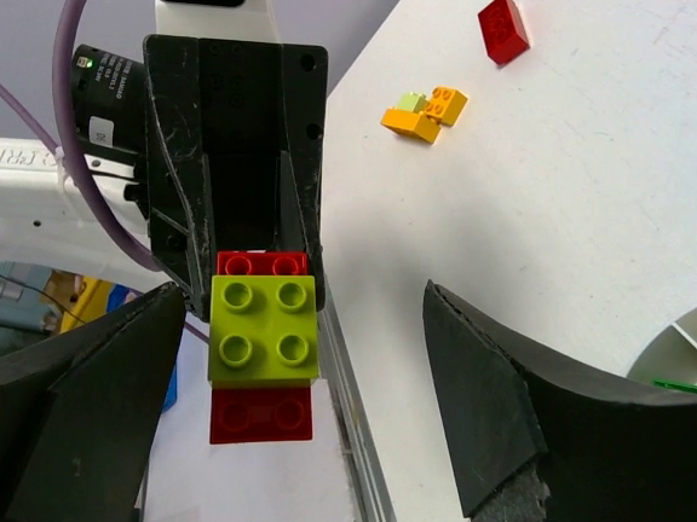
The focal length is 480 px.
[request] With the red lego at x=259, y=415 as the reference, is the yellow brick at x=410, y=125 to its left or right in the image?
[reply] right
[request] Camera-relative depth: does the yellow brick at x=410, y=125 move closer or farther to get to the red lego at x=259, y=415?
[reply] closer
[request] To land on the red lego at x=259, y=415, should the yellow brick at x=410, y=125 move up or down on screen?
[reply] down
